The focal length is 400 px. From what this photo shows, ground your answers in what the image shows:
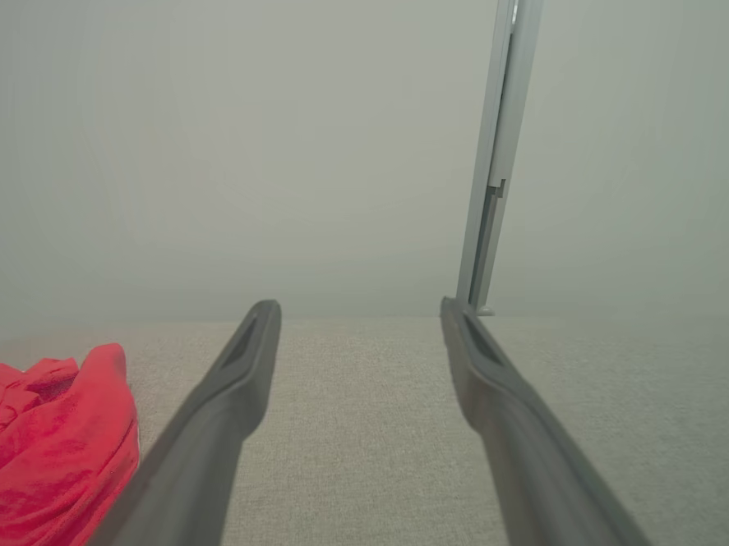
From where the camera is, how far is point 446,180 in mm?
720

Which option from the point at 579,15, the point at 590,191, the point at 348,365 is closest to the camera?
the point at 348,365

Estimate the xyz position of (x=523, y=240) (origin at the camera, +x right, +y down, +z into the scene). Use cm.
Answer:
(30.8, -6.2, 78.6)

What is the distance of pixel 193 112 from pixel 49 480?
55.4 centimetres

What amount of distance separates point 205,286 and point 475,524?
0.618 m

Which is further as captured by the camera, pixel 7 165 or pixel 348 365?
pixel 7 165

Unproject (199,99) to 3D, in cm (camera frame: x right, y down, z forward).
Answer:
(-25.2, -26.4, 61.7)

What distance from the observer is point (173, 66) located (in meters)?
0.596

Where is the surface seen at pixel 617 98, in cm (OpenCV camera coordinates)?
(44.6, -31.0, 70.5)

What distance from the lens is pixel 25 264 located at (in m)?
0.664

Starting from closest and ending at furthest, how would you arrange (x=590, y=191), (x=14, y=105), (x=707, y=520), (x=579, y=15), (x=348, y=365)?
(x=707, y=520)
(x=348, y=365)
(x=14, y=105)
(x=579, y=15)
(x=590, y=191)

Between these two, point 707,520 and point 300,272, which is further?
point 300,272

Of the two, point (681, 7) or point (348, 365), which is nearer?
point (348, 365)

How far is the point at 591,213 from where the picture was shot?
77.9cm

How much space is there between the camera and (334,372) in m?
0.367

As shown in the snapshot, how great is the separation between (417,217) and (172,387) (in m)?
0.513

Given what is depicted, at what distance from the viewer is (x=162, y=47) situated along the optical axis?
1.918ft

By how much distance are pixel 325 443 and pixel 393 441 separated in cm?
4.8

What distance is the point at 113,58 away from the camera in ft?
1.902

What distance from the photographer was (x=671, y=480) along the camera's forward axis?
0.260m

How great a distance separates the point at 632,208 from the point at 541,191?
7.88 inches

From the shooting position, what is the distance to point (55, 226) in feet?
2.133

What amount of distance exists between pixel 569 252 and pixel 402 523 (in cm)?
72.0
